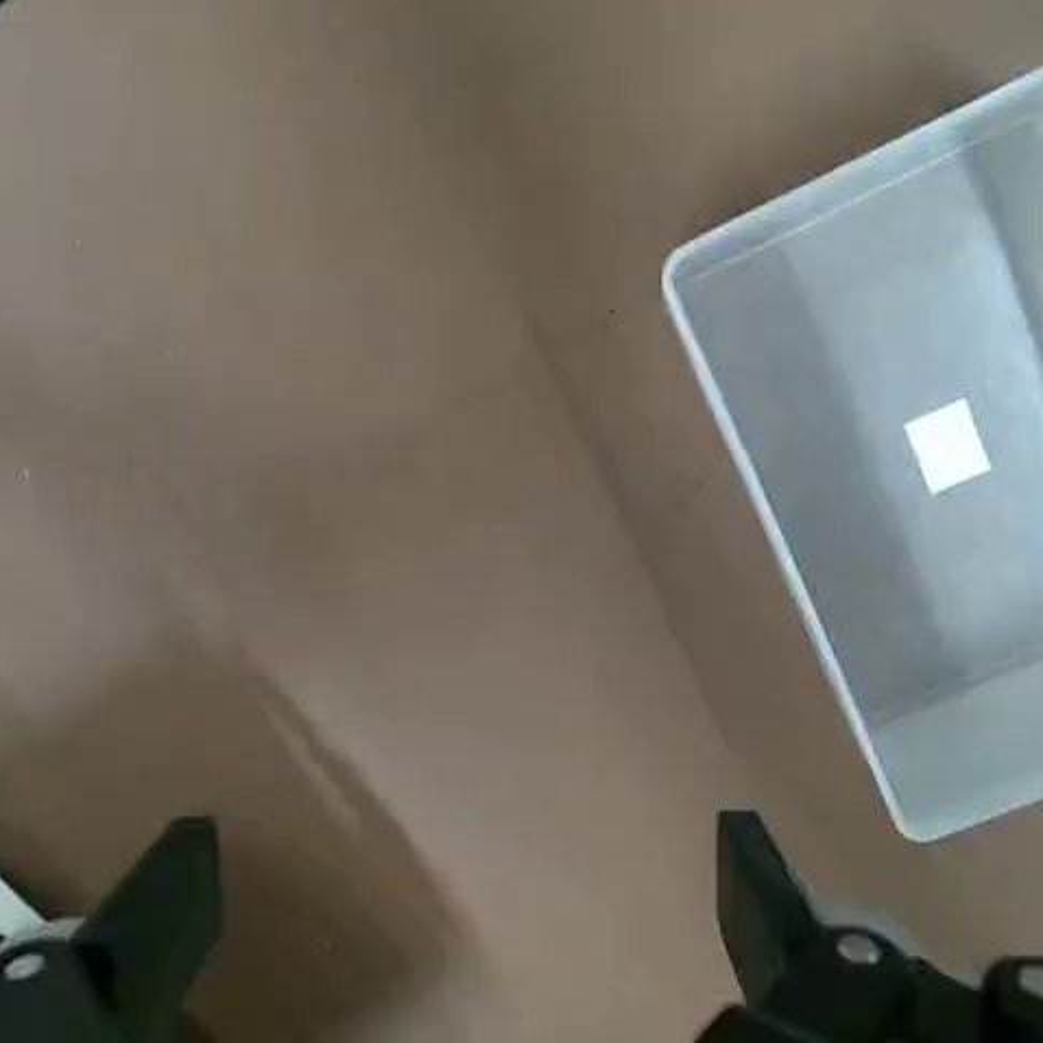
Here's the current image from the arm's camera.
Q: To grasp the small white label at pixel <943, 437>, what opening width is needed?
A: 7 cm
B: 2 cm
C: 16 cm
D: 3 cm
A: D
